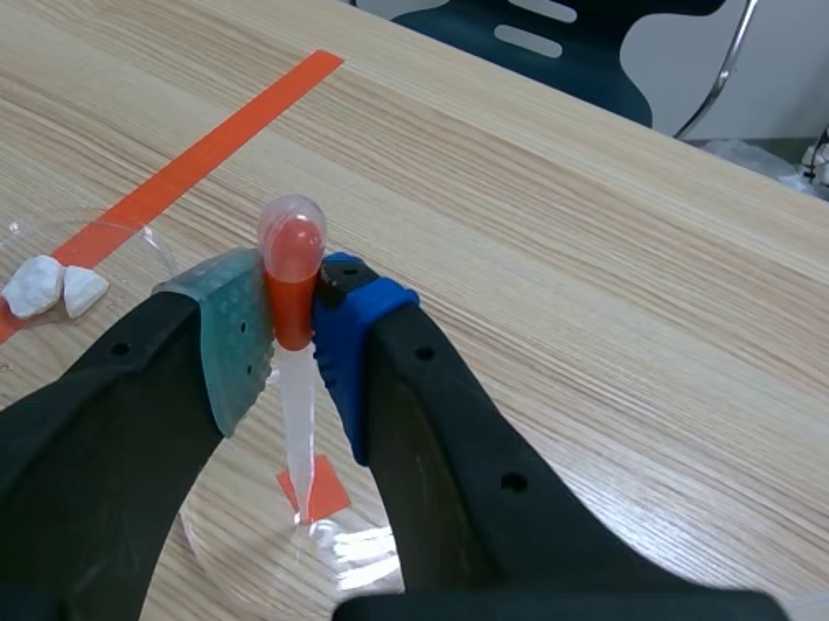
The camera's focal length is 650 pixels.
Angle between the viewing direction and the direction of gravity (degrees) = 38
